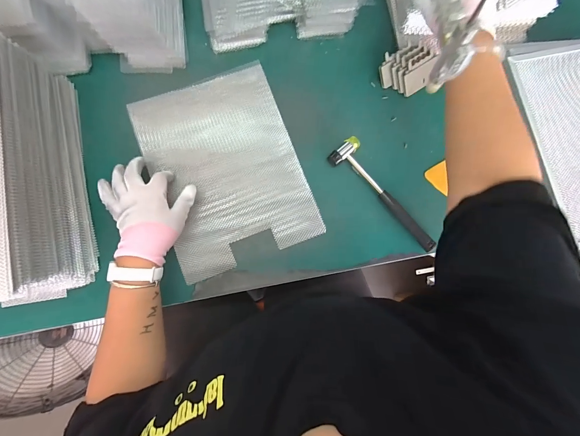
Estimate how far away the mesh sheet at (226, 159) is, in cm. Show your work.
Edges: (167, 92), (233, 268)
Physical span ≈ 32.9 cm
Span in pixels = √((233 − 167)² + (268 − 92)²) = 188 px
Focal length ≈ 280 px
Depth = focal length × physical span / span in pixels = 280 × 32.9 / 188 = 49.0 cm
